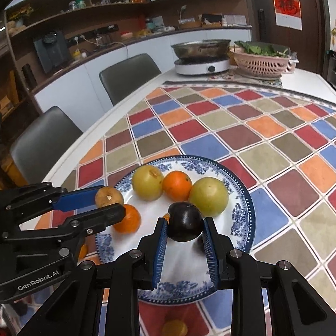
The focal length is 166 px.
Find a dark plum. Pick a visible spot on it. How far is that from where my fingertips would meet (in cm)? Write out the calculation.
Where the fingertips would meet: at (186, 223), depth ≈ 12.9 cm
Dark plum: at (184, 221), depth ≈ 11.1 cm
Ahead = object depth - fingertip depth = 11.1 - 12.9 = -1.8 cm
Right of the fingertips ≈ -0.1 cm
Down from the fingertips ≈ -0.6 cm
Straight-line distance = sqrt(ahead^2 + right^2 + down^2) = sqrt((-1.8)^2 + (-0.1)^2 + (-0.6)^2) = 1.9 cm
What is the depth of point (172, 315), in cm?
13.7
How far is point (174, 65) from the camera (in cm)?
153.4
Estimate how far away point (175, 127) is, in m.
0.36
